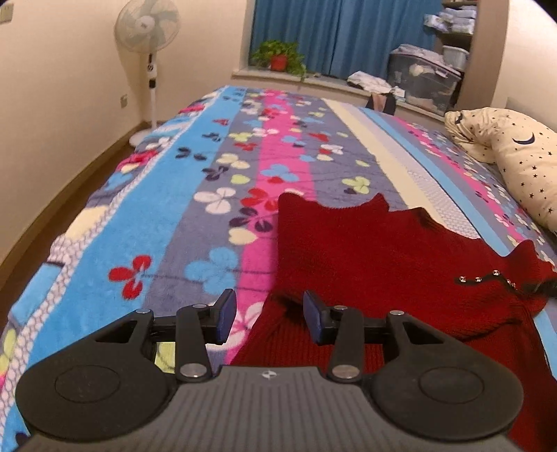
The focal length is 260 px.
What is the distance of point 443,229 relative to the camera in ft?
1.331

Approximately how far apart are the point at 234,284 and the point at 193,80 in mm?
1857

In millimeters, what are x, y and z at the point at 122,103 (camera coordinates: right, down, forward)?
(-1061, -920, 1452)

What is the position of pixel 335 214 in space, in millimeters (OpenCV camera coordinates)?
(95, -28, 380)

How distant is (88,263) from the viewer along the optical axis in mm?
266

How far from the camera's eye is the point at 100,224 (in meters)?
0.320

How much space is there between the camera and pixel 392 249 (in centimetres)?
34.2

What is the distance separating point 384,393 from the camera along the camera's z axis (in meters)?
0.049

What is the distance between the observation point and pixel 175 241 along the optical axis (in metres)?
0.324

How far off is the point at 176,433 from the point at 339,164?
623 millimetres

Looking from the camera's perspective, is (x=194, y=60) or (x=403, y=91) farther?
(x=403, y=91)

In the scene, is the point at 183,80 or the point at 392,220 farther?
the point at 183,80

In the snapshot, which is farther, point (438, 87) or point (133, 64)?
point (438, 87)

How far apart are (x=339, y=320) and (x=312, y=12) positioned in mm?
2653

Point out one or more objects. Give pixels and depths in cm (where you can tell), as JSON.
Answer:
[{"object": "flowery blanket", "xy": [195, 216], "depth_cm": 37.2}, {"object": "fan", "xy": [149, 49], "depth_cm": 124.8}, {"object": "red sweater", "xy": [400, 264], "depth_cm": 32.0}, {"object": "starry pillow", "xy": [522, 160]}]

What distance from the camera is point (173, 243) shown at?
321 millimetres

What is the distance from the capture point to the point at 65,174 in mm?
1056

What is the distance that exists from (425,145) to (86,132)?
1820 mm
